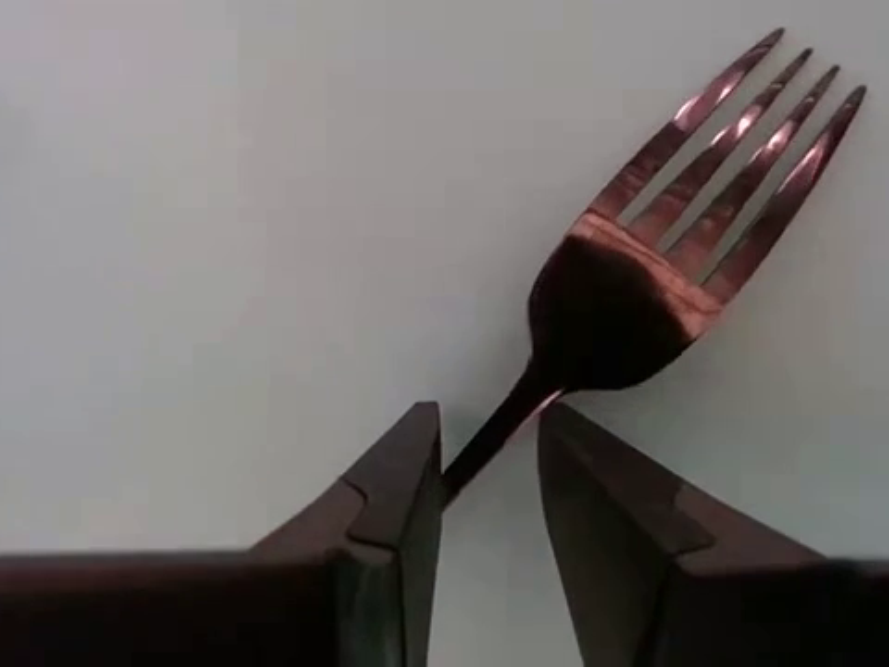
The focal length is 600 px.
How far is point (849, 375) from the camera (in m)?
0.10
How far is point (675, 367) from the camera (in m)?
0.11
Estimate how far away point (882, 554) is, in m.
0.10
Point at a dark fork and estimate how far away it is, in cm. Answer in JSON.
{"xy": [626, 299], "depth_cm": 9.7}
